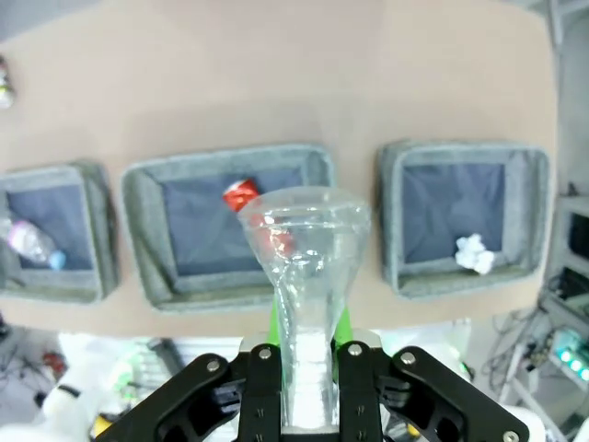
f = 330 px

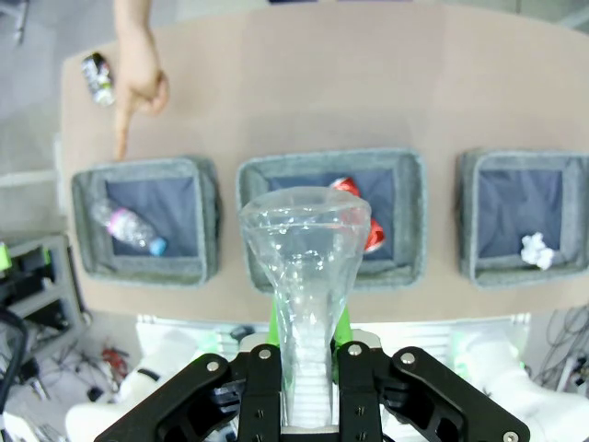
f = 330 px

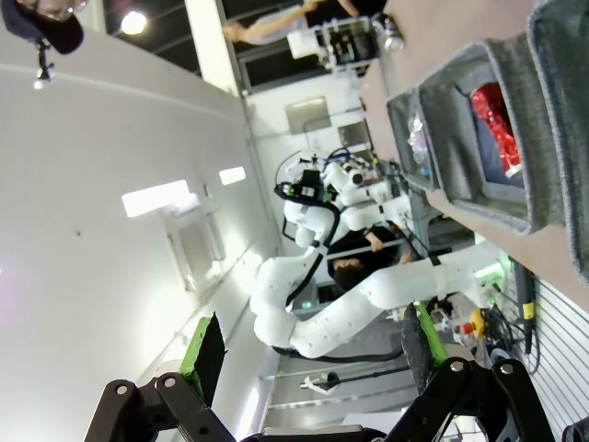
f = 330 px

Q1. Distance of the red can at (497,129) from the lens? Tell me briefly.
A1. Somewhere near 36 cm.

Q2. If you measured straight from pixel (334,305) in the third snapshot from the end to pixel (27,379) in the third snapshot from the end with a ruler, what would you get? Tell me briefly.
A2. 254 cm

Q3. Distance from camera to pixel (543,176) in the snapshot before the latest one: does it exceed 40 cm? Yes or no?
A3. Yes

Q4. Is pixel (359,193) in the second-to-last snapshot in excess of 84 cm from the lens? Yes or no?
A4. No

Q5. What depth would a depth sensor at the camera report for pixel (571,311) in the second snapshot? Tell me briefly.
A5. About 137 cm from the camera.

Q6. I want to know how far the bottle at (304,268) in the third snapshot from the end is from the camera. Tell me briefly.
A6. 12 cm, roughly.

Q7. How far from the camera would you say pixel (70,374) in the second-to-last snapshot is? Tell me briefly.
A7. I'd estimate 192 cm.

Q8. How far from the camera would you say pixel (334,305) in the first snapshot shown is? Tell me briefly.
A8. Roughly 12 cm from the viewpoint.

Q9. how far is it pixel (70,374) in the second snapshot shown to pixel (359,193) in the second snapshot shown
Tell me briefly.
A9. 249 cm

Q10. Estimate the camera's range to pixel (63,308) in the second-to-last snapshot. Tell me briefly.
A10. That's 160 cm.

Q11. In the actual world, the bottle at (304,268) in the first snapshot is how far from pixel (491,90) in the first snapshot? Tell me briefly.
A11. That's roughly 55 cm.

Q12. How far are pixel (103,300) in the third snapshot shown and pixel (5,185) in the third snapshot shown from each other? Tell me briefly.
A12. That's roughly 98 cm.

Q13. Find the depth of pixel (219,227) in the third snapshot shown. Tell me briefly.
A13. Roughly 407 cm from the viewpoint.

